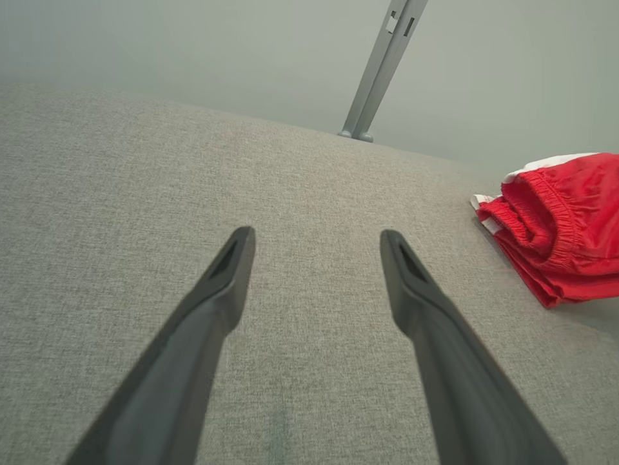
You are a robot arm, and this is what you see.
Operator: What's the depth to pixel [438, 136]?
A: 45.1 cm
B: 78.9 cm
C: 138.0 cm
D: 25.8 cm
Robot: B
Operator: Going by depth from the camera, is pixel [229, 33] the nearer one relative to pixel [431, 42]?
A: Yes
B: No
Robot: A
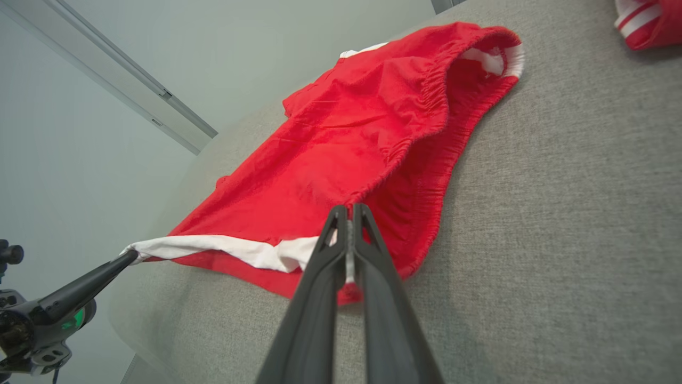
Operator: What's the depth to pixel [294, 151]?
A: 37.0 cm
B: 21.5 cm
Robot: B
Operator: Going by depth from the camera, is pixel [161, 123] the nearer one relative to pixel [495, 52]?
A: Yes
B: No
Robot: B
